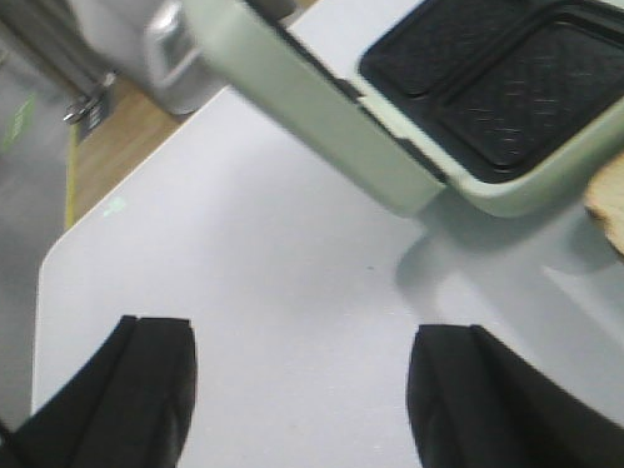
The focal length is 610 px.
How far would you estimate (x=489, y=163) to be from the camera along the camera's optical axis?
1.231 ft

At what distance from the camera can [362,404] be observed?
406 mm

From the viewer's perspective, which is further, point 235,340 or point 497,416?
point 235,340

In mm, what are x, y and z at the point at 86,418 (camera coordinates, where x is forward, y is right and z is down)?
(83, -30, 25)

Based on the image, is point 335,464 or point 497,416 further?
point 335,464

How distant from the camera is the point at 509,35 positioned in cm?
43.1

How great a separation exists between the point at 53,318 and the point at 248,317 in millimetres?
336

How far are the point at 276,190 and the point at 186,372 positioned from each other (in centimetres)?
51.0

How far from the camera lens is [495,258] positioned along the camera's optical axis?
0.404 meters

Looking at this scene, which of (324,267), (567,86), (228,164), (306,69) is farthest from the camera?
(228,164)

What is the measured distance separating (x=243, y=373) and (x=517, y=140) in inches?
10.68

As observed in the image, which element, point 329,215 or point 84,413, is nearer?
point 84,413

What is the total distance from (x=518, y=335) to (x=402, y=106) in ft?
0.617

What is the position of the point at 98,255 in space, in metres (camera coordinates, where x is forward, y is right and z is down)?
(0.767, -0.267, 0.027)

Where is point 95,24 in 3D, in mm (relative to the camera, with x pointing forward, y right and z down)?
(1440, -511, -495)

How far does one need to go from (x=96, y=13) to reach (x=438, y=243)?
129.5 centimetres

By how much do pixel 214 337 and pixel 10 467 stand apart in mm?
471

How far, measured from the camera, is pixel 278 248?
55.4 centimetres

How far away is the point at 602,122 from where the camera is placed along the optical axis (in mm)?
344

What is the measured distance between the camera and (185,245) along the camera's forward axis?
0.654 meters

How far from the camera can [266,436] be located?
440mm

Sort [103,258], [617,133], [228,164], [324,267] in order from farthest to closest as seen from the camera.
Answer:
[103,258]
[228,164]
[324,267]
[617,133]

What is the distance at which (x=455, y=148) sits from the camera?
1.312 ft
